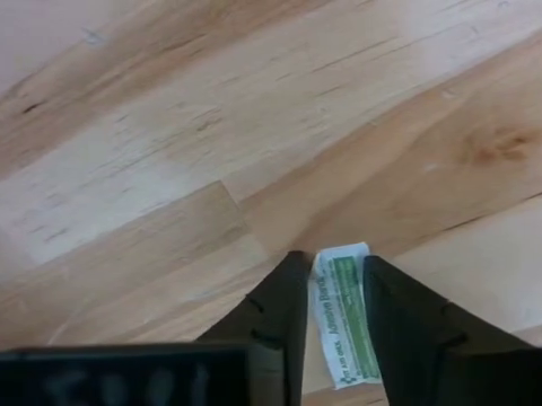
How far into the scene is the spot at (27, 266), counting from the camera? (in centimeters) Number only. 12.6
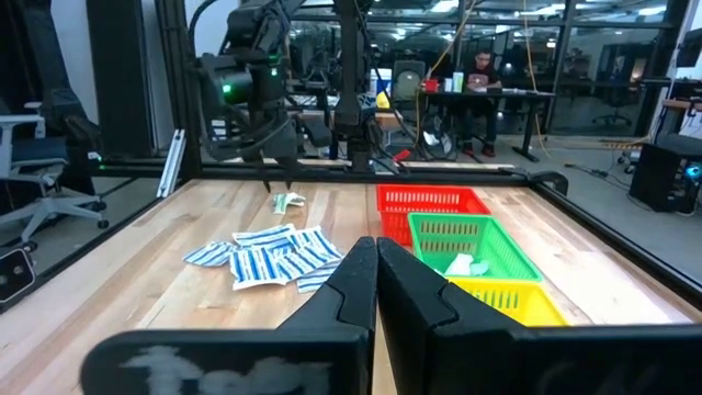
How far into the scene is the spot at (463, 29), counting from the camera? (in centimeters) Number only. 406.7
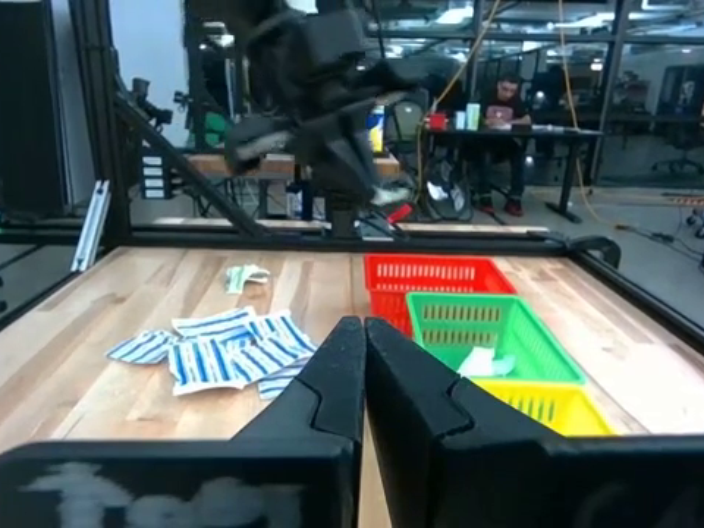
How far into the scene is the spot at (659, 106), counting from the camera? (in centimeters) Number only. 443.2
